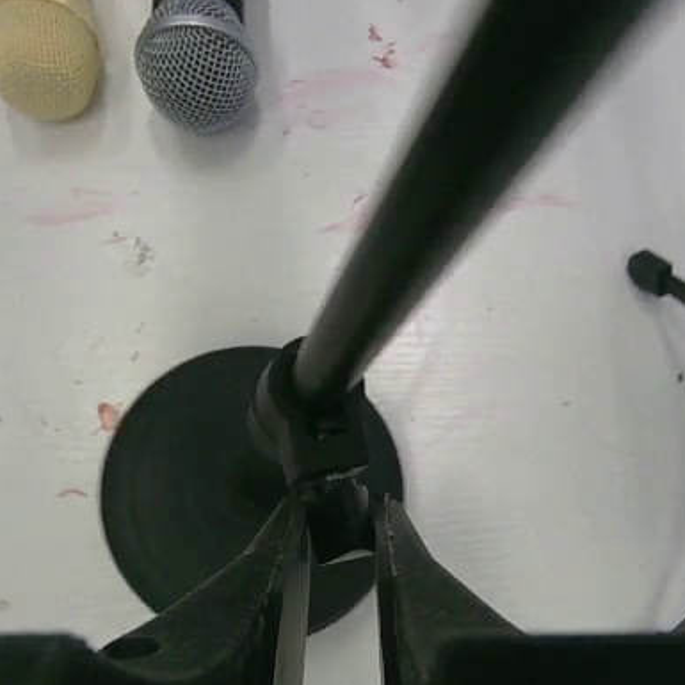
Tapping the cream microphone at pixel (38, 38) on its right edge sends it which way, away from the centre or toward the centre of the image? away from the centre
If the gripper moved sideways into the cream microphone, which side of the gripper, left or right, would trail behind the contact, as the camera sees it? right
